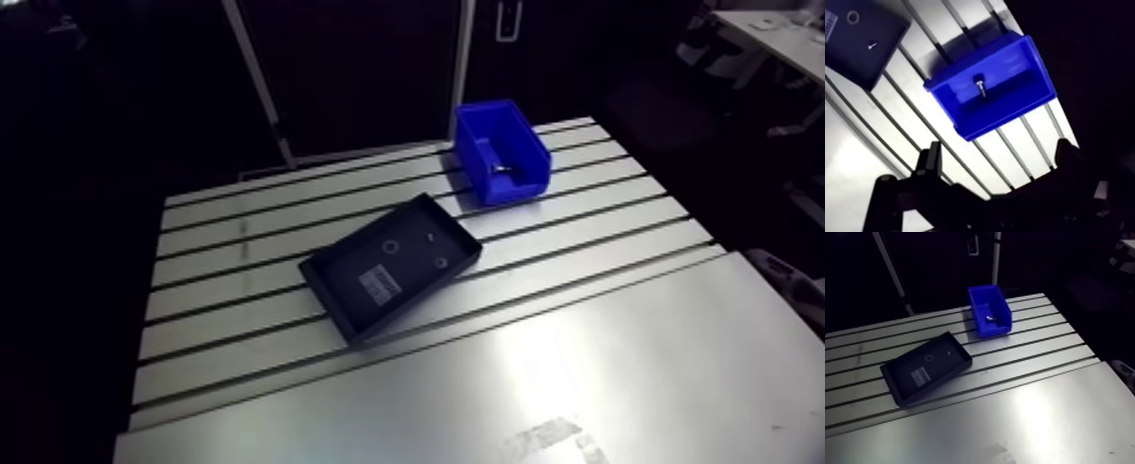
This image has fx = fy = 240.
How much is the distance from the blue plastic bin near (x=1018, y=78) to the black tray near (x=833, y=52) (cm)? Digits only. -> 32
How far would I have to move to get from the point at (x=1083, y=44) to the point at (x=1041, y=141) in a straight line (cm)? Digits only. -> 103
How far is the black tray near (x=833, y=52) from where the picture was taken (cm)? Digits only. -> 34
